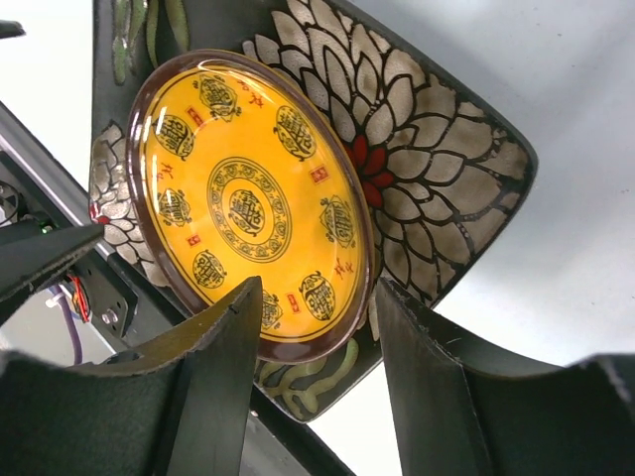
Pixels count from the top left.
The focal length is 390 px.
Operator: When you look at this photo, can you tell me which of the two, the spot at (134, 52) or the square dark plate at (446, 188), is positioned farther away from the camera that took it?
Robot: the spot at (134, 52)
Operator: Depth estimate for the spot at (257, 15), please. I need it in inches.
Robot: approximately 5.9 in
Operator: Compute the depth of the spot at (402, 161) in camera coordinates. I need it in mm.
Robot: approximately 142 mm
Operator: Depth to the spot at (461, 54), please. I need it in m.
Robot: approximately 0.128 m
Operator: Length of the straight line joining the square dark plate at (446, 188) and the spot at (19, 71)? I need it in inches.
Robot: approximately 13.1 in
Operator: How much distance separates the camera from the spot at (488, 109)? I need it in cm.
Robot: approximately 10.7 cm
